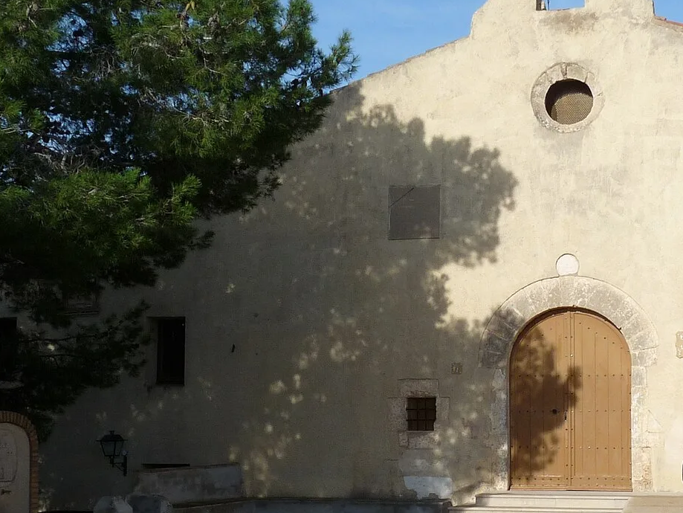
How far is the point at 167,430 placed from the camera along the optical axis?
1535cm

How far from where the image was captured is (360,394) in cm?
1458

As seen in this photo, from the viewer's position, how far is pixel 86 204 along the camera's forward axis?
371 inches

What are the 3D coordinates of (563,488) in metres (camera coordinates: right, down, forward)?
(2.69, 2.82, 13.65)

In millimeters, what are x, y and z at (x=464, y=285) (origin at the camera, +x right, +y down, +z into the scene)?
(1536, 369, 14338)

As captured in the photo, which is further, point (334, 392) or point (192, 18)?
point (334, 392)

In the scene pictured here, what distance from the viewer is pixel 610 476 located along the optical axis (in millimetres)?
13542

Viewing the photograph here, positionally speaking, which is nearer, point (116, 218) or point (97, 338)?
point (116, 218)

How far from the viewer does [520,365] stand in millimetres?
14106

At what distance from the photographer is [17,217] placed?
9.22 m

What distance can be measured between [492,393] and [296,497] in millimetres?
2834

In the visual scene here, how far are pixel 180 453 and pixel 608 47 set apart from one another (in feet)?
24.6

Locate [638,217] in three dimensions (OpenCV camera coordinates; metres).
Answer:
(3.58, -0.48, 13.64)

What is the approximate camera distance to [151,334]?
1534 cm

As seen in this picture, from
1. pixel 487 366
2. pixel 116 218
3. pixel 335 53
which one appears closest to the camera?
pixel 116 218

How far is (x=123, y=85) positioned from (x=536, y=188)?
5.85m

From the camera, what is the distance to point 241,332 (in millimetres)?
15190

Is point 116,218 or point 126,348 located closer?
point 116,218

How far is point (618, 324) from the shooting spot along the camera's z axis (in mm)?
13549

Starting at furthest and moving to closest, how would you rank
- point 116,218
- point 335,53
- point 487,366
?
point 487,366 > point 335,53 > point 116,218

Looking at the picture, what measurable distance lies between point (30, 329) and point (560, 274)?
22.9 feet

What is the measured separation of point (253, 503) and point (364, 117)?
5.10 m

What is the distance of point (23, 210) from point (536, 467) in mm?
7250
